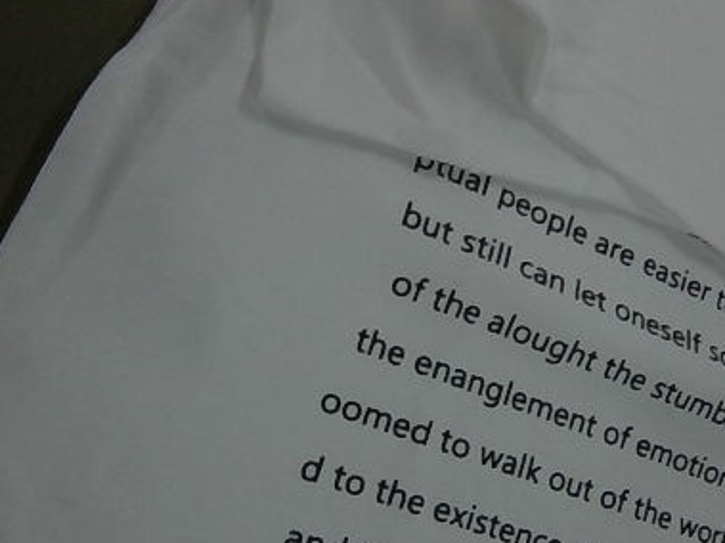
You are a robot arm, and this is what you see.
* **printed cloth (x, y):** [138, 427]
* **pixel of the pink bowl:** pink bowl not visible
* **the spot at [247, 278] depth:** 28.0 cm
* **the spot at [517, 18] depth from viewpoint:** 31.8 cm
